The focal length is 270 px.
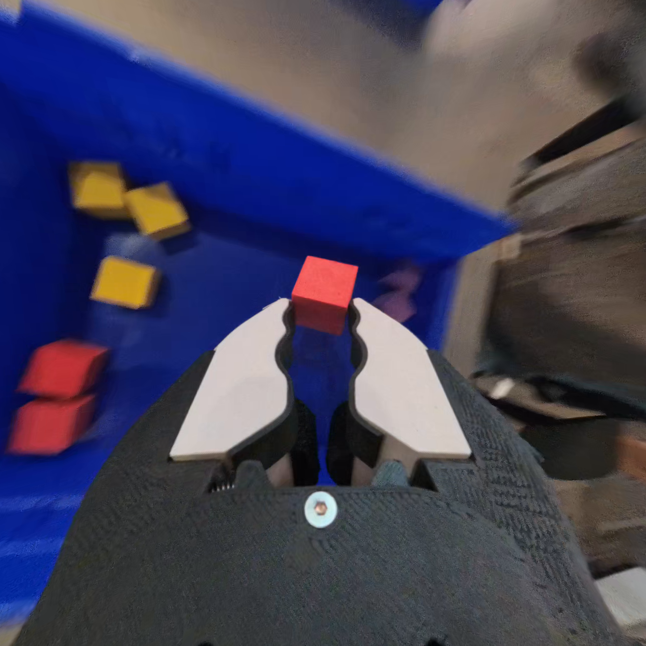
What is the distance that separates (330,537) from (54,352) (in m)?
0.191

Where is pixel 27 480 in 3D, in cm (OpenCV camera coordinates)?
(-16.2, 8.6, 14.9)

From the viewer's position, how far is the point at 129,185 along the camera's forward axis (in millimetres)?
176

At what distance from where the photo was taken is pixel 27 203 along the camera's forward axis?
5.52 inches

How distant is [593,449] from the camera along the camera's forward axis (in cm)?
40.1

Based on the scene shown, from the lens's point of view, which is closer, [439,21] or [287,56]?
[287,56]

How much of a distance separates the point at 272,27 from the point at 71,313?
0.253 meters

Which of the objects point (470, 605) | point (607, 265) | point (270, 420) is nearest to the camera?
point (470, 605)

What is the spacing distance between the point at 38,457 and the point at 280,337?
0.618ft

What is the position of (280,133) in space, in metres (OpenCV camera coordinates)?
(-0.020, -0.087, 0.125)

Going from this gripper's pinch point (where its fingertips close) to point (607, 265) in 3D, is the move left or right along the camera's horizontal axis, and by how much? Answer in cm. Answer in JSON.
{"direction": "right", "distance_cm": 32.3}

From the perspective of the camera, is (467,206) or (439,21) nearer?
(467,206)

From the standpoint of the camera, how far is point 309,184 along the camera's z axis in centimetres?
16.0

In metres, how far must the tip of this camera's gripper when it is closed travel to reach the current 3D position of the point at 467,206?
0.104

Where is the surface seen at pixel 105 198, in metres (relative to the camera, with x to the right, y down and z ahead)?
(-0.128, -0.073, 0.159)

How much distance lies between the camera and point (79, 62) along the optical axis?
0.344 ft

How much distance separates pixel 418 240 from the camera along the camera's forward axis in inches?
8.13

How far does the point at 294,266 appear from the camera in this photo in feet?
0.743

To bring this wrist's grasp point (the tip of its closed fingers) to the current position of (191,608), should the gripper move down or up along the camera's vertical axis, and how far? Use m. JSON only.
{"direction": "down", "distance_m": 0.051}

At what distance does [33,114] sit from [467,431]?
0.756ft

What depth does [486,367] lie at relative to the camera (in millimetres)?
417

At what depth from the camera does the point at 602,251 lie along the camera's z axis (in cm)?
31.3

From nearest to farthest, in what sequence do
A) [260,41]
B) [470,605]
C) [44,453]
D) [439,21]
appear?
[470,605] → [44,453] → [260,41] → [439,21]

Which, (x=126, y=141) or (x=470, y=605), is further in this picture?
(x=126, y=141)

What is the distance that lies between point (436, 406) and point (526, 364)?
0.412 meters

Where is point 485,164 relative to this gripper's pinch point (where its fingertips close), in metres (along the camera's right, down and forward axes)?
(0.173, -0.158, 0.144)

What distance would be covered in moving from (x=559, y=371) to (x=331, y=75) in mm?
422
